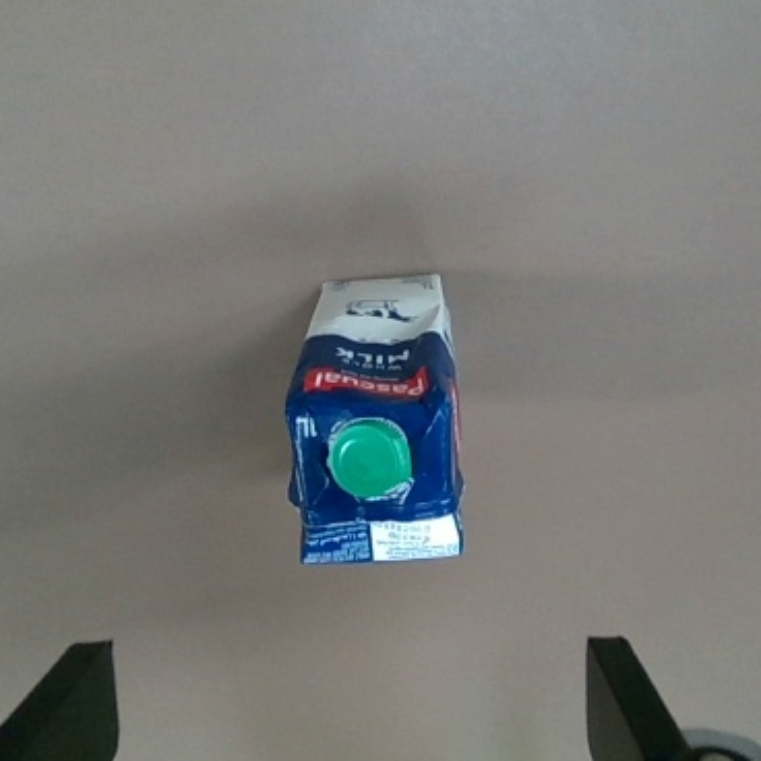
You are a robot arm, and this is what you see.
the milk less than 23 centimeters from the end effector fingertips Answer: Yes.
